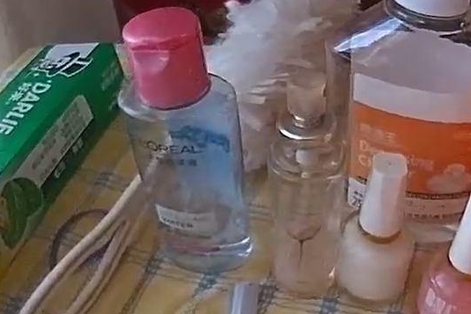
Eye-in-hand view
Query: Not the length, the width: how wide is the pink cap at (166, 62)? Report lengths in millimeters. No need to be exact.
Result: 26 millimeters or so.
